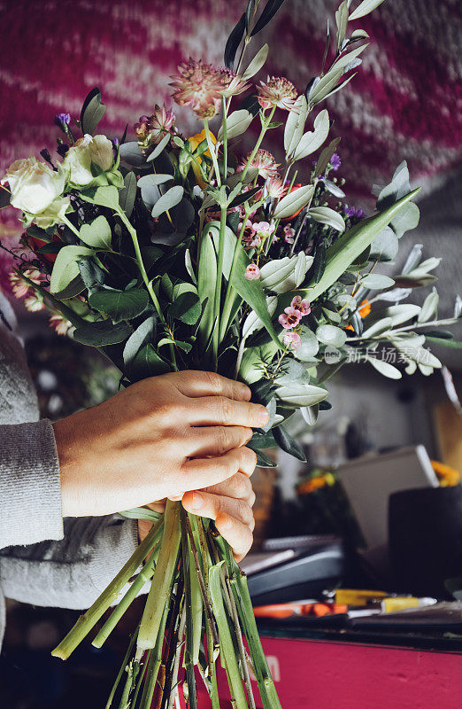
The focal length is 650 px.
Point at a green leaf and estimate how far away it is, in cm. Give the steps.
Location: (348, 251)
Edge pixels: (282, 309), (417, 189)
Size in the image = sqrt((417 - 282)**2 + (309 - 189)**2) = 181 px
True size ~ 13.6 cm
Depth = focal length * true size / size in the image = 650 * 13.6 / 181 = 48.8 cm
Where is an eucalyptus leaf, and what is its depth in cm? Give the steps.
Location: (119, 303)
Edge pixels: (88, 303), (147, 303)
Size in the image = 147 - 88 = 59 px
True size ~ 4.2 cm
Depth = focal length * true size / size in the image = 650 * 4.2 / 59 = 46.3 cm
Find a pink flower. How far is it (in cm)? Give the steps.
Location: (198, 88)
Edge pixels: (183, 61), (214, 114)
Size in the image = sqrt((214 - 183)**2 + (114 - 61)**2) = 61 px
True size ~ 4.2 cm
Depth = focal length * true size / size in the image = 650 * 4.2 / 61 = 44.8 cm
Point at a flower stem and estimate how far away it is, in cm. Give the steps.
Location: (106, 597)
Edge pixels: (58, 656), (161, 521)
Size in the image = sqrt((161 - 58)**2 + (656 - 521)**2) = 170 px
True size ~ 12.3 cm
Depth = focal length * true size / size in the image = 650 * 12.3 / 170 = 47.0 cm
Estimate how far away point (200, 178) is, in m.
0.527
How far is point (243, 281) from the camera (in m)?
0.476
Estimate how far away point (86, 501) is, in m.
0.449
